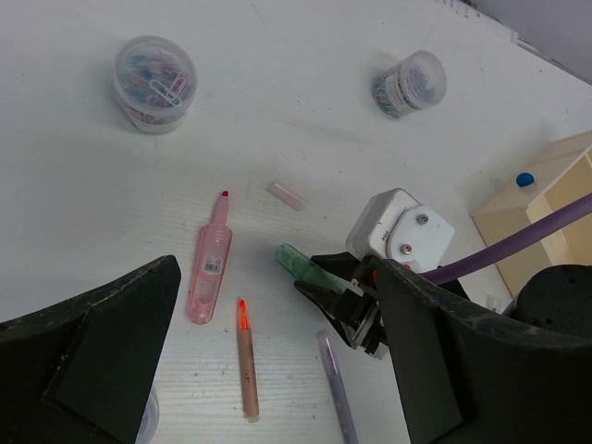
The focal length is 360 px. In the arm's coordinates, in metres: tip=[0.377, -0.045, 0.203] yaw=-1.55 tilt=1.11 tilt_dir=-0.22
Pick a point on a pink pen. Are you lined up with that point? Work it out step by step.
Pink pen: at (215, 235)
Where the gripper would land if lowered straight down: (195, 277)
Gap right in the image ≈ 0.015 m
Gap up in the image ≈ 0.036 m
Image right, in the arm's axes = (cos(yaw), sin(yaw)) = (cos(-1.55), sin(-1.55)) = (0.021, -1.000)
Image up, in the arm's axes = (-sin(yaw), cos(yaw)) = (1.000, 0.021)
Move = gap right · image right + gap up · image up = 0.015 · (0.021, -1.000) + 0.036 · (1.000, 0.021) = (0.036, -0.014) m
Goal = tip + move = (0.377, -0.045) + (0.036, -0.014) = (0.413, -0.059) m
Distance to move = √(0.036² + (-0.014)²) = 0.039 m
Lined up (within 0.02 m)? 0.039 ≥ 0.02, so no
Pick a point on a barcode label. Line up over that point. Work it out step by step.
Barcode label: at (213, 265)
Where the gripper would land if lowered straight down: (195, 277)
Gap right in the image ≈ 0.014 m
Gap up in the image ≈ 0.010 m
Image right, in the arm's axes = (cos(yaw), sin(yaw)) = (cos(-1.55), sin(-1.55)) = (0.021, -1.000)
Image up, in the arm's axes = (-sin(yaw), cos(yaw)) = (1.000, 0.021)
Move = gap right · image right + gap up · image up = 0.014 · (0.021, -1.000) + 0.010 · (1.000, 0.021) = (0.010, -0.014) m
Goal = tip + move = (0.377, -0.045) + (0.010, -0.014) = (0.387, -0.059) m
Distance to move = √(0.010² + (-0.014)²) = 0.017 m
Lined up to begin with (within 0.02 m)? 0.017 < 0.02, so yes
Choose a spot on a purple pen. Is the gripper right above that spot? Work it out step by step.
Purple pen: at (336, 383)
Where the gripper would land if lowered straight down: (195, 277)
Gap right in the image ≈ 0.142 m
Gap up in the image ≈ -0.100 m
Image right, in the arm's axes = (cos(yaw), sin(yaw)) = (cos(-1.55), sin(-1.55)) = (0.021, -1.000)
Image up, in the arm's axes = (-sin(yaw), cos(yaw)) = (1.000, 0.021)
Move = gap right · image right + gap up · image up = 0.142 · (0.021, -1.000) + (-0.100) · (1.000, 0.021) = (-0.097, -0.144) m
Goal = tip + move = (0.377, -0.045) + (-0.097, -0.144) = (0.280, -0.189) m
Distance to move = √((-0.097)² + (-0.144)²) = 0.174 m
Lined up (within 0.02 m)? 0.174 ≥ 0.02, so no
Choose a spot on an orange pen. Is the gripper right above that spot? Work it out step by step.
Orange pen: at (245, 339)
Where the gripper would land if lowered straight down: (195, 277)
Gap right in the image ≈ 0.048 m
Gap up in the image ≈ -0.054 m
Image right, in the arm's axes = (cos(yaw), sin(yaw)) = (cos(-1.55), sin(-1.55)) = (0.021, -1.000)
Image up, in the arm's axes = (-sin(yaw), cos(yaw)) = (1.000, 0.021)
Move = gap right · image right + gap up · image up = 0.048 · (0.021, -1.000) + (-0.054) · (1.000, 0.021) = (-0.053, -0.049) m
Goal = tip + move = (0.377, -0.045) + (-0.053, -0.049) = (0.324, -0.094) m
Distance to move = √((-0.053)² + (-0.049)²) = 0.072 m
Lined up (within 0.02 m)? 0.072 ≥ 0.02, so no
